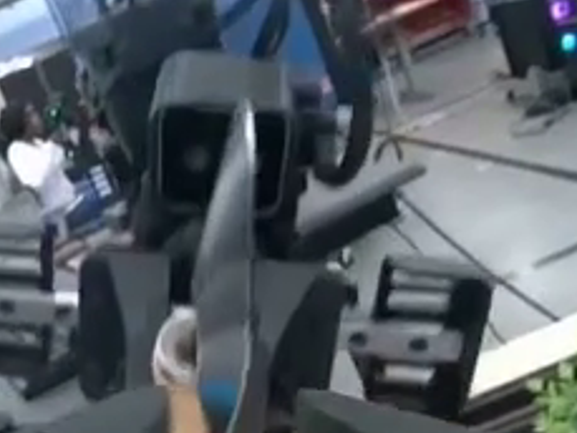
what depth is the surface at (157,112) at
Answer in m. About 0.272 metres.
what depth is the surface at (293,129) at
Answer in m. About 0.277 metres.
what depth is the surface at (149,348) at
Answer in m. About 0.236 metres.
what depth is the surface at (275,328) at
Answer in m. About 0.246 metres.
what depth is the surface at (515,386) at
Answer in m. About 0.772 metres.
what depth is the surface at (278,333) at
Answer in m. About 0.245 metres.
